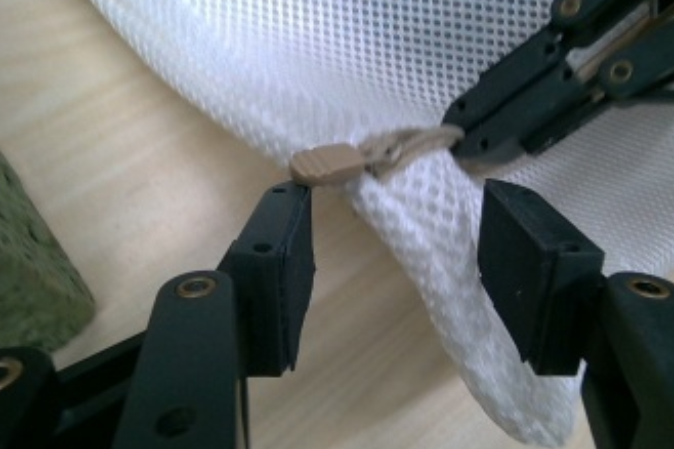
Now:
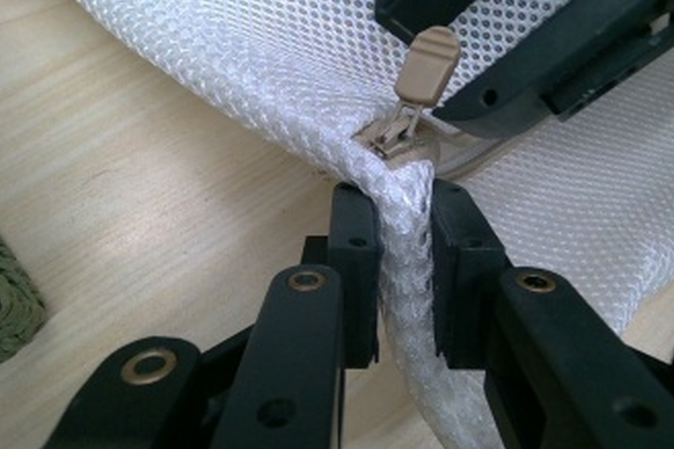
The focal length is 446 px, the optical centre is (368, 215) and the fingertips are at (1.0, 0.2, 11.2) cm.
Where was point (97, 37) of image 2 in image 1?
[137, 66]
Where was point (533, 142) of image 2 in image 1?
[527, 166]
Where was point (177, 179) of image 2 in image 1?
[210, 192]
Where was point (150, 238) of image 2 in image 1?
[187, 244]
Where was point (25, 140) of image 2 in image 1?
[75, 154]
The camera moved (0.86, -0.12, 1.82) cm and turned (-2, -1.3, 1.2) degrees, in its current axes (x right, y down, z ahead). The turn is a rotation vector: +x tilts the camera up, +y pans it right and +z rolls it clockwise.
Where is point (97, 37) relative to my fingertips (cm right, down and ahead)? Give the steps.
In image 1: (137, 66)
Lens distortion: small
Without the rotation = (137, 66) rotated by (2, 1.3, -1.2) degrees = (144, 55)
Disparity in x = 144 - 97 = 47 px
Pixels from centre = 144 - 368 = -224 px
Depth = (focal length × move right - pixels from centre × move ahead) / disparity = (446 × 0.86 - (-224) × 1.82) / 47 = (383.56 - (-407.68)) / 47 = 791.24 / 47 = 16.8 cm
Right of the camera = (x - centre x) × depth / focal length = (97 - 368) × 16.8 / 446 = -10.2 cm
Down from the camera = (y - centre y) × depth / focal length = (37 - 215) × 16.8 / 446 = -6.7 cm
From the fingertips = (right, down, depth) - fingertips = (-10.2, -6.7, 16.8) - (1.0, 0.2, 11.2) = (-11.2, -6.9, 5.6) cm
If I closed now, would that point be between the fingertips? no
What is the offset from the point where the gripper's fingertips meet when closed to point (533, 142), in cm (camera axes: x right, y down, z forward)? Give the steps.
In image 1: (527, 166)
Lens distortion: small
Without the rotation = (527, 166) rotated by (2, 1.3, -1.2) degrees = (538, 146)
Disparity in x = 538 - 533 = 5 px, too small to triangulate
Depth ≈ 16.8 cm
Right of the camera = (x - centre x) × depth / focal length = (533 - 368) × 16.8 / 446 = 6.2 cm
Down from the camera = (y - centre y) × depth / focal length = (142 - 215) × 16.8 / 446 = -2.7 cm
From the fingertips = (right, down, depth) - fingertips = (6.2, -2.7, 16.8) - (1.0, 0.2, 11.2) = (5.2, -2.9, 5.6) cm
If I closed now, would that point be between the fingertips? no
